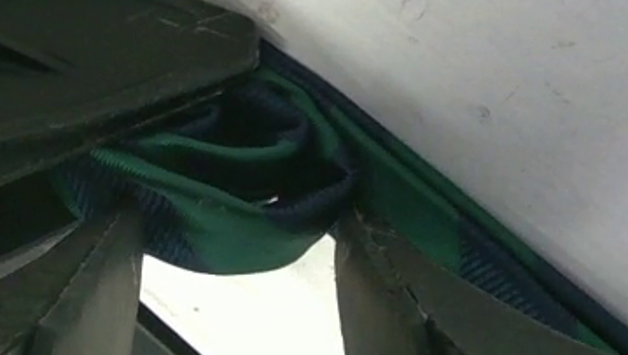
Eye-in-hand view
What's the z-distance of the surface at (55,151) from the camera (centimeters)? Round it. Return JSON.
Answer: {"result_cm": 12}
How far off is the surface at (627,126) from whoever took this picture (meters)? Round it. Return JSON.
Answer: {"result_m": 0.11}
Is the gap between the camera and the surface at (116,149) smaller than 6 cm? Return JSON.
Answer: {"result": false}
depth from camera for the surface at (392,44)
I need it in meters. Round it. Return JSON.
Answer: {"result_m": 0.13}
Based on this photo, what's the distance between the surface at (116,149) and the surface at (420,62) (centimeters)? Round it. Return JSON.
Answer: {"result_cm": 5}
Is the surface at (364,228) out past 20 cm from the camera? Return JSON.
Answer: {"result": false}
